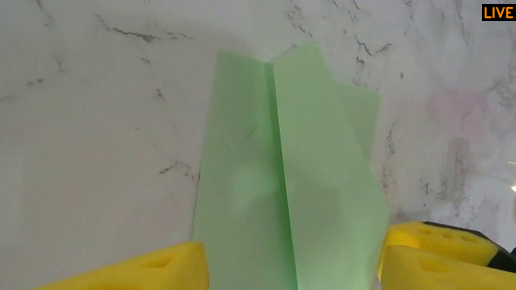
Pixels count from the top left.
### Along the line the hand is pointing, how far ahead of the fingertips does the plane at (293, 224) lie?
~5.7 centimetres.

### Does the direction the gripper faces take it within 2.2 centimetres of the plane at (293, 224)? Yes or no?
No.

